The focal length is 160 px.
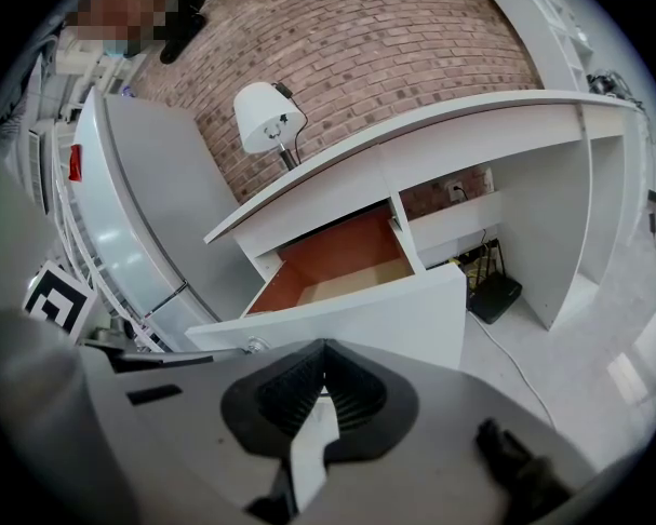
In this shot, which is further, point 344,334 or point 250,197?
point 250,197

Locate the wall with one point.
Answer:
(409, 48)

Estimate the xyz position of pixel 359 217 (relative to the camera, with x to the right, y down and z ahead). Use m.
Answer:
(0.061, -0.086, 0.304)

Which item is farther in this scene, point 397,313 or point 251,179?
point 251,179

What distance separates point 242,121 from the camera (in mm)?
347

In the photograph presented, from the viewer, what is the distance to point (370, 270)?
358 mm

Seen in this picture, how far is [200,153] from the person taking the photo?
1.880 ft

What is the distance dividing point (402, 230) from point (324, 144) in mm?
667

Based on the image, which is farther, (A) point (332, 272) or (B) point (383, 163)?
(A) point (332, 272)

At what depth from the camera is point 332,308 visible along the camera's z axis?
0.104 m

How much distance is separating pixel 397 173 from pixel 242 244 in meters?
0.324

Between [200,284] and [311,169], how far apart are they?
510 mm

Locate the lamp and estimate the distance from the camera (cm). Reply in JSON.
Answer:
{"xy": [259, 110], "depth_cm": 32.2}

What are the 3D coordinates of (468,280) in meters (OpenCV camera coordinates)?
(0.714, 0.096, 0.680)

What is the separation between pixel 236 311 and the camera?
0.543m

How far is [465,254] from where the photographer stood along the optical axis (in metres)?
0.785

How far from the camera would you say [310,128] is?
62.6 cm

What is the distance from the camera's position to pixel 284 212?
0.271 meters

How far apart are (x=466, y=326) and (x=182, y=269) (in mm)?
1082
